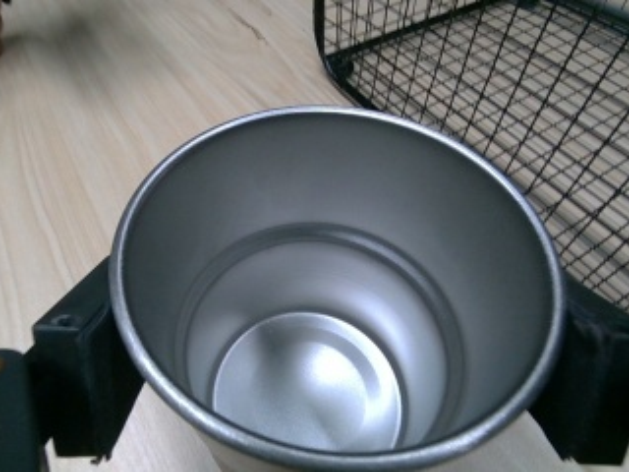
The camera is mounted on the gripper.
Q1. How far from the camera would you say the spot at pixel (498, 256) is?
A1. 81mm

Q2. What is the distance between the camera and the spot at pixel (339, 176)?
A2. 98mm

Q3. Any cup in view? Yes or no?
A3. yes

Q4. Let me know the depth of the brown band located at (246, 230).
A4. brown band not found

